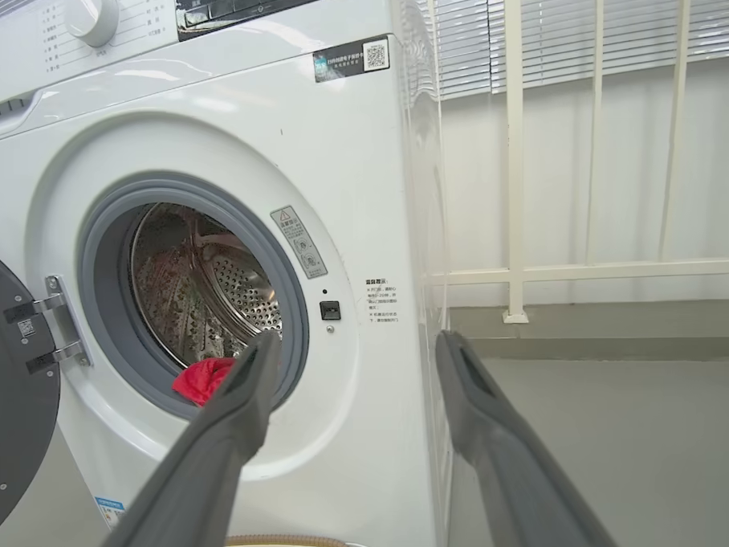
### The point at (154, 267) is how far from the camera, in mm? Tell me briefly.
Estimated at 671 millimetres.

### In this picture, how far from the camera is the point at (184, 150), in mm? Answer in a sentence.
It's about 411 millimetres away.

### Which is further into the scene, the point at (671, 66) or the point at (1, 513)? Answer in a sentence.
The point at (671, 66) lies farther out.

### What's the camera's distance to the point at (220, 445), in mm? Tell me briefly.
70 millimetres, roughly.

### How far from the point at (220, 445) is the point at (671, 66), in mm? Answer in a sentence.
I'd say 1360 millimetres.

### What's the range from the camera to the point at (618, 55), in mm? Tell me briefly.
Close to 1023 millimetres.

### i need the depth for the point at (419, 444)
(Unit: mm) Tell me briefly.
440 millimetres or so.

### If you measured straight from the point at (618, 55) to the point at (419, 444) with a ruler, what would you get, in mm? Answer in a sentence.
The distance is about 1124 millimetres.

